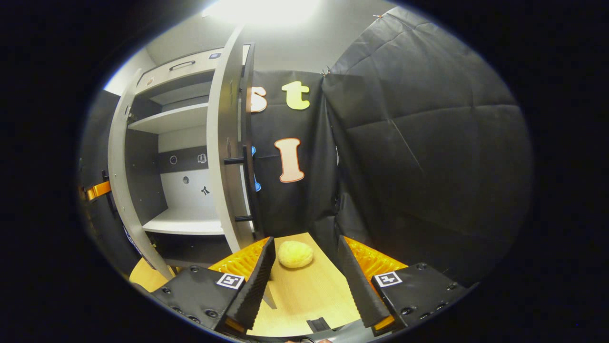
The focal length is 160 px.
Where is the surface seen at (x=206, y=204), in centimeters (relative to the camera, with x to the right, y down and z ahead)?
(-40.9, 13.6, 53.0)

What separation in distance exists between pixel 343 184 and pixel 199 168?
850 mm

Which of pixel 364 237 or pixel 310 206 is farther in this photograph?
pixel 310 206

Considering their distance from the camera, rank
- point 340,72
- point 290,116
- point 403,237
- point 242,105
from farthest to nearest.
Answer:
point 290,116, point 340,72, point 403,237, point 242,105

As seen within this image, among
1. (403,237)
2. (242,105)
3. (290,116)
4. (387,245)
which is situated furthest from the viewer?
(290,116)

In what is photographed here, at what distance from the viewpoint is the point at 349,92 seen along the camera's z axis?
26.80 inches

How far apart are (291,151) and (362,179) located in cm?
47.9

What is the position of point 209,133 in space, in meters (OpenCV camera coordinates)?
(-0.116, -0.056, 0.152)

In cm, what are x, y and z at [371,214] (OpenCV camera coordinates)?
(35.0, 23.9, 73.9)

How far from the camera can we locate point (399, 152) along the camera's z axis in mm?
465

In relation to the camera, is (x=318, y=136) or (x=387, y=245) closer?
(x=387, y=245)

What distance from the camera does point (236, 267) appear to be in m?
0.08

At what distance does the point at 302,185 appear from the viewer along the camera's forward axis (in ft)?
3.36

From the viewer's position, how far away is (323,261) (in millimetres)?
667

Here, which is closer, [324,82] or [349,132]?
[349,132]

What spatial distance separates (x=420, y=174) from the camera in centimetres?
39.3

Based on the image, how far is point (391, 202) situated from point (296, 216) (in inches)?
26.12

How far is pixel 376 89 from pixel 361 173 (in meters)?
0.47

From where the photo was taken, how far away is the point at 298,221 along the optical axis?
3.417 feet

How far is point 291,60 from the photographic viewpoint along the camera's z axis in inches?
36.62

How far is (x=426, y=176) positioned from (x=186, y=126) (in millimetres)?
869

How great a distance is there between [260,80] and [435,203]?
123.0 centimetres

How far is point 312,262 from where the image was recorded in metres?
0.66
